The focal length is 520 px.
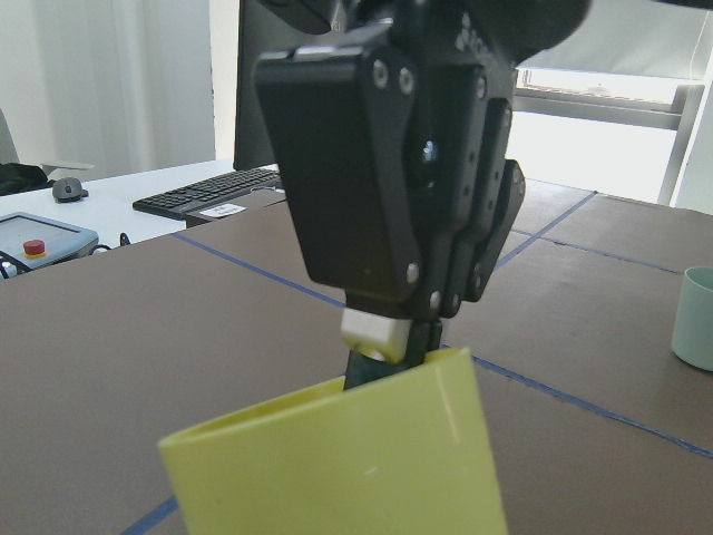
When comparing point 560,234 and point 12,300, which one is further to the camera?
point 560,234

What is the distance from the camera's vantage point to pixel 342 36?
0.399 ft

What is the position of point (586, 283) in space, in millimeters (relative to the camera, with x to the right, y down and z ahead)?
(301, 18, 676)

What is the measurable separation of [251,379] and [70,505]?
16.2cm

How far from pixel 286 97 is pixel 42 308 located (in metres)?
0.516

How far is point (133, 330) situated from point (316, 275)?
1.348ft

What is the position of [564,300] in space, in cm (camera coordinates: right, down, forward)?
(25.1, 3.7, 62.6)

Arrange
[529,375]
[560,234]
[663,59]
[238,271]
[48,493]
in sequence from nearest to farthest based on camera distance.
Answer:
1. [48,493]
2. [529,375]
3. [238,271]
4. [560,234]
5. [663,59]

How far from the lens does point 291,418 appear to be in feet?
0.398

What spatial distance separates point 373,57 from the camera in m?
0.115

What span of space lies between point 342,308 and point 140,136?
2.012m

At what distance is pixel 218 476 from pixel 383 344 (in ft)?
0.187

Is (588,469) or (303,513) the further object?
(588,469)

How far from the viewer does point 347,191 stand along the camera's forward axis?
131mm

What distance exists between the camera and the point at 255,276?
2.071ft

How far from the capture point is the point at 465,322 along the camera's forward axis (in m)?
0.561

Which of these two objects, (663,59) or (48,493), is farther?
(663,59)

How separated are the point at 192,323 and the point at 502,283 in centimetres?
38.0

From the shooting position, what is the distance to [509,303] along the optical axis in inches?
24.04

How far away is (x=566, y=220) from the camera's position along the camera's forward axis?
3.023 feet

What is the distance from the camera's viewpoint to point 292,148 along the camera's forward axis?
130 mm

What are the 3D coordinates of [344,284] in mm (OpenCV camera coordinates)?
(-3, 4, 150)

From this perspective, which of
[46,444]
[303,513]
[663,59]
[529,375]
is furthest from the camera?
[663,59]
